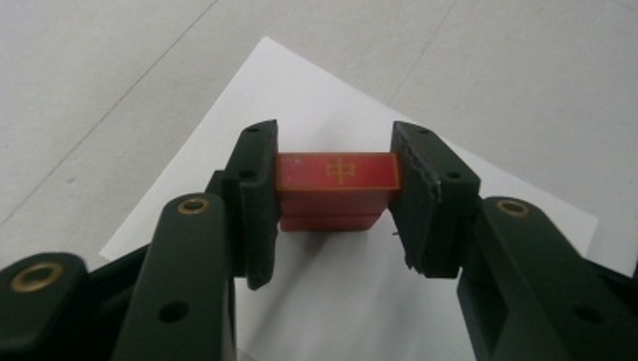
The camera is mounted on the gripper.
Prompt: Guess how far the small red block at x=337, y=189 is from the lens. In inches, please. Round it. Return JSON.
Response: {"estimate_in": 4}

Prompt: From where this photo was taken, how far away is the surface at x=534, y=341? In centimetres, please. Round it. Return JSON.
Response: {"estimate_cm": 5}

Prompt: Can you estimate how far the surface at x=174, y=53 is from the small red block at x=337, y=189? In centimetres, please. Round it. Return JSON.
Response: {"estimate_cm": 10}

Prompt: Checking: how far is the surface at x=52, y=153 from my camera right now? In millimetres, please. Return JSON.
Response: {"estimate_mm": 133}

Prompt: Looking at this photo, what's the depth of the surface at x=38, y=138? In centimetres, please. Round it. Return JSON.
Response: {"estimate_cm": 14}

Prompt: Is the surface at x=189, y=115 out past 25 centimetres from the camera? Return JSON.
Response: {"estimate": false}

